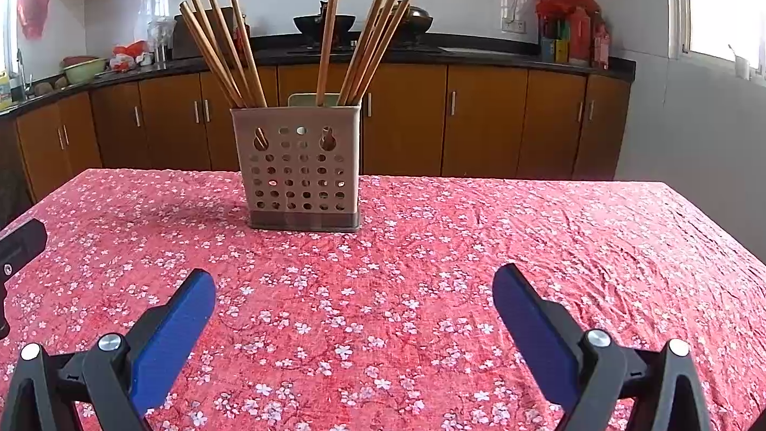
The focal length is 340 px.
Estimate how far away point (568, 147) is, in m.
1.511
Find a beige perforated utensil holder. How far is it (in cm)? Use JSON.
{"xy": [302, 181], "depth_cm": 34.9}
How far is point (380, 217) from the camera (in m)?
0.398
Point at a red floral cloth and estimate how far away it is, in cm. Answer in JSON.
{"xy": [354, 380], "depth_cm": 19.5}
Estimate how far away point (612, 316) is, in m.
0.214
